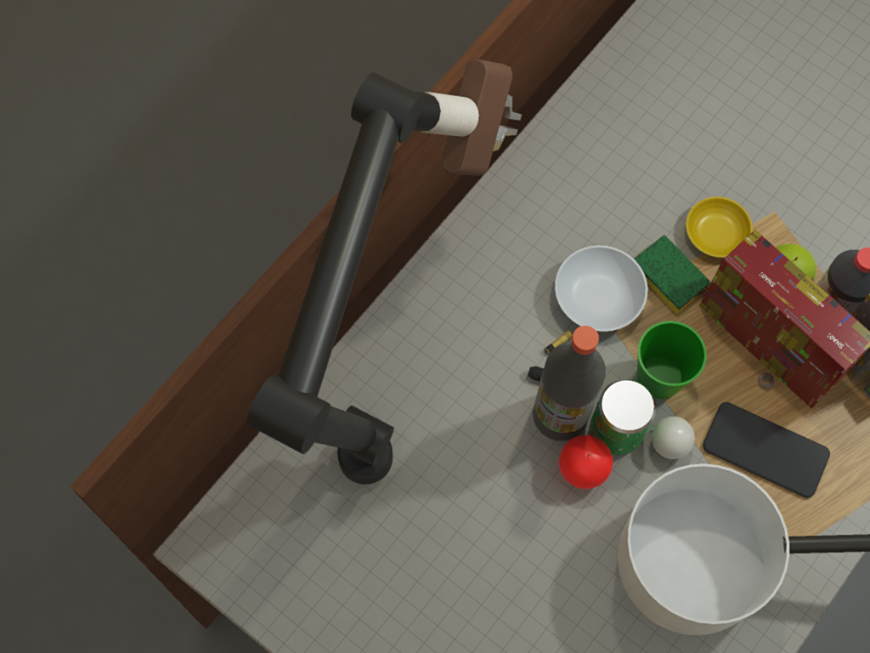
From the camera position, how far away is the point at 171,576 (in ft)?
6.999

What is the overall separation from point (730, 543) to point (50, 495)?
1397 millimetres

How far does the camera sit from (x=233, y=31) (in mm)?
3016

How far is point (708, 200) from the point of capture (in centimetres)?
197.7

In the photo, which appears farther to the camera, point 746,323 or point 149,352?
point 149,352

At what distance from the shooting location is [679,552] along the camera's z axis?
1814mm

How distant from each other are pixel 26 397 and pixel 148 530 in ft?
3.043

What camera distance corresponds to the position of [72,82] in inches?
116.78

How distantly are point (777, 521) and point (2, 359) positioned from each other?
1647 millimetres

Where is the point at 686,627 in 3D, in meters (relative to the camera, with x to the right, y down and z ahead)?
(0.316, 0.378, 1.729)

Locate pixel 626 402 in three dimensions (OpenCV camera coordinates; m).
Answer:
(0.247, 0.098, 1.775)

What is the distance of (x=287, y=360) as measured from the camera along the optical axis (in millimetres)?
1336

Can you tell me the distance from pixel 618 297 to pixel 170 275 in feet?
3.873

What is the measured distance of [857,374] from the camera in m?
1.885

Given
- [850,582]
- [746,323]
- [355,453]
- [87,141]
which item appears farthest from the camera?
[87,141]

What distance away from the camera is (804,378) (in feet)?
6.051

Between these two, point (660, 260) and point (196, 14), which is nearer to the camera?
point (660, 260)
